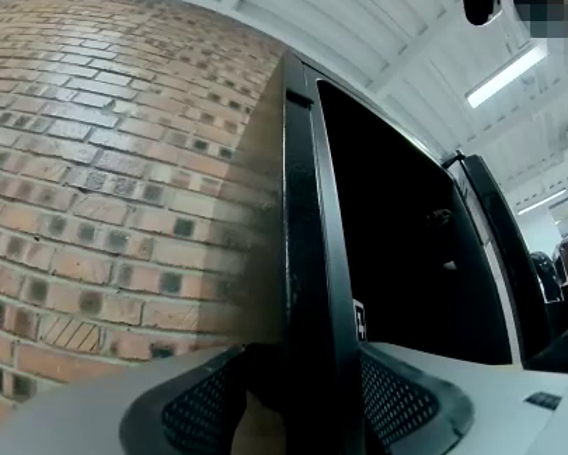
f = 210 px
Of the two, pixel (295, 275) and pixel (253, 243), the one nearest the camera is pixel (295, 275).
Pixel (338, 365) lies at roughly 8 cm from the camera.
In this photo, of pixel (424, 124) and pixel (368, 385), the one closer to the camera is pixel (368, 385).
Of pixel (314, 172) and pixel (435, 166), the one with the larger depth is pixel (435, 166).
